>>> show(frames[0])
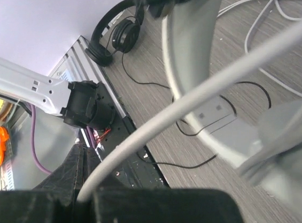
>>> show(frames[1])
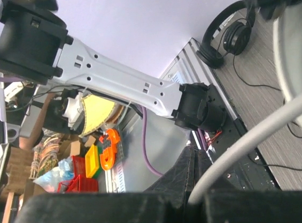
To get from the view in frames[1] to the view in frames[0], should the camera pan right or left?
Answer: Right
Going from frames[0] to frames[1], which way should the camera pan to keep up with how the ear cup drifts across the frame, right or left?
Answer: Right
